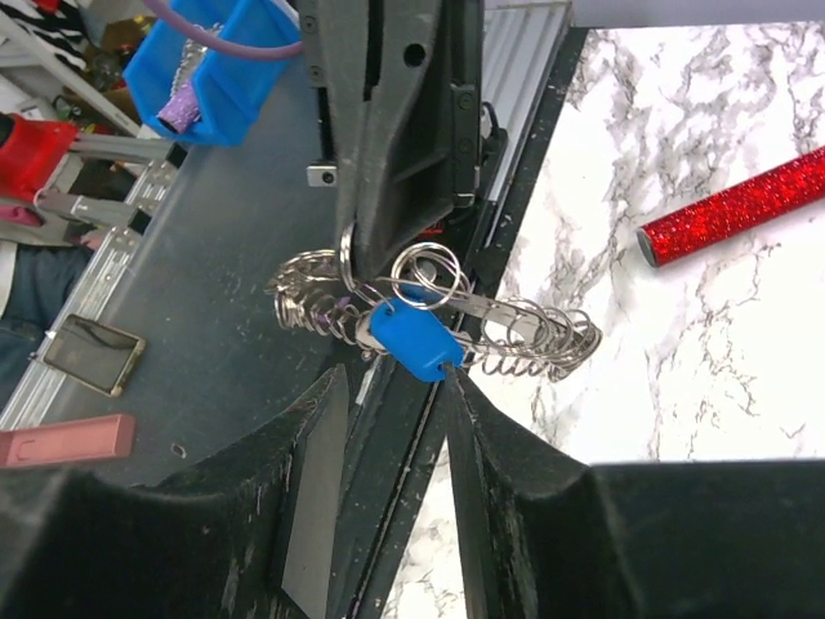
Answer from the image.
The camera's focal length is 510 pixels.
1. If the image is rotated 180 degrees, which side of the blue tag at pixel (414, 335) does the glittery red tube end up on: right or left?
left
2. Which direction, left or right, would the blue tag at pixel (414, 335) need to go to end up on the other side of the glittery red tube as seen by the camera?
right
